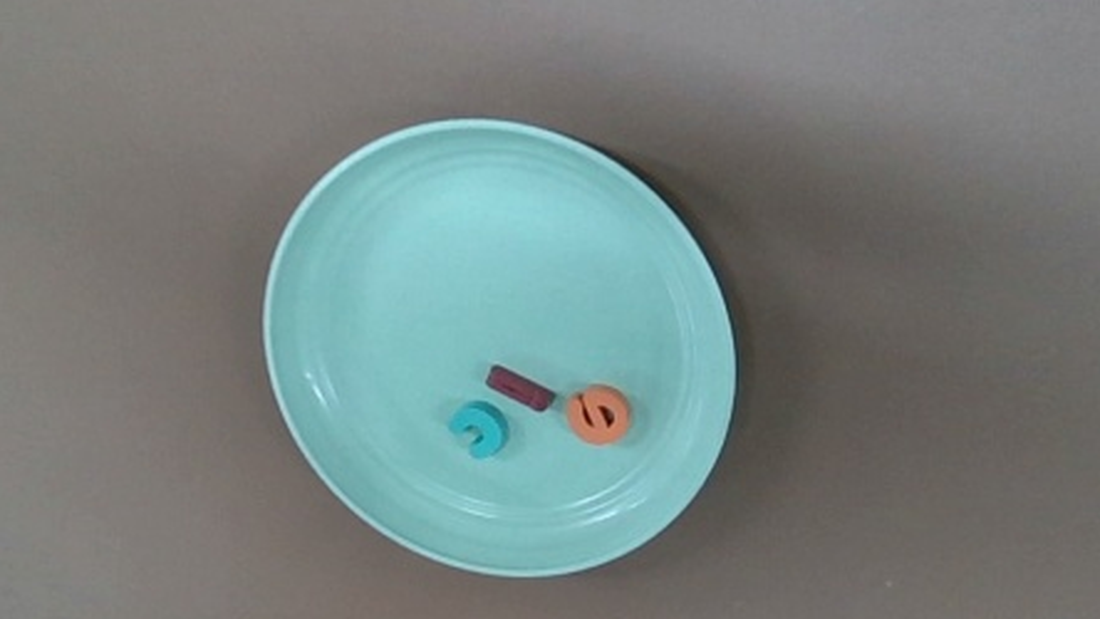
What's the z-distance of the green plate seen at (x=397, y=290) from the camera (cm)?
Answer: 41.3
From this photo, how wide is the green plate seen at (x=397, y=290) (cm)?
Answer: 19.6
